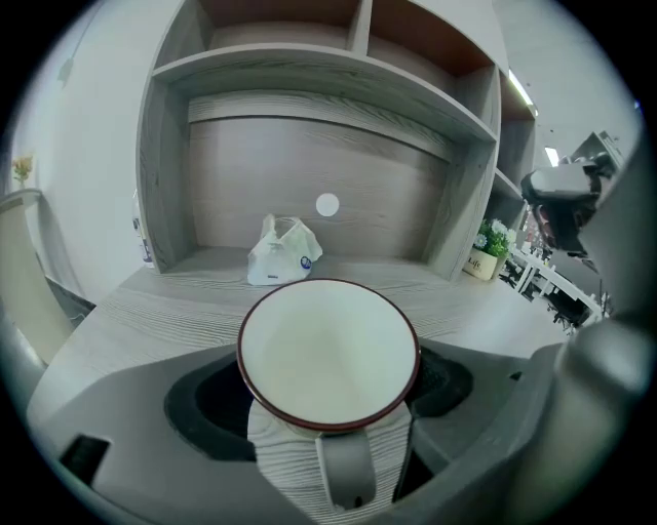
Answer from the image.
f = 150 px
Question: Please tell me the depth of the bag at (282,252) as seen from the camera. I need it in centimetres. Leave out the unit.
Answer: 22.3

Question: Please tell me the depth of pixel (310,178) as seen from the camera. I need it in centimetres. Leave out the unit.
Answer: 29.4

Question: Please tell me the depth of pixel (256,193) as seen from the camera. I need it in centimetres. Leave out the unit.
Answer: 28.8

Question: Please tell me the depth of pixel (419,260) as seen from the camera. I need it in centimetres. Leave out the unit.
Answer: 41.8

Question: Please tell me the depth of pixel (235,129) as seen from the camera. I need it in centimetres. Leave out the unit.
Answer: 21.9

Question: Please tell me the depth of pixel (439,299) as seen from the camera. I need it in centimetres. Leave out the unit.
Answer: 25.7

